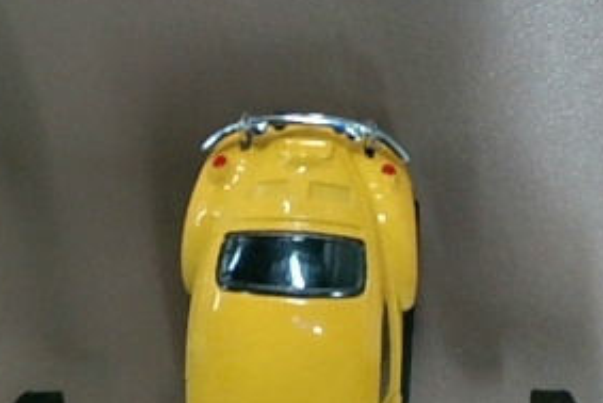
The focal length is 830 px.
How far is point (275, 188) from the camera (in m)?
0.15
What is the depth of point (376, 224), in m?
0.15
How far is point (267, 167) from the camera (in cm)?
14.9
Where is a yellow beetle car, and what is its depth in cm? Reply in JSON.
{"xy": [303, 212], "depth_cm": 14.3}
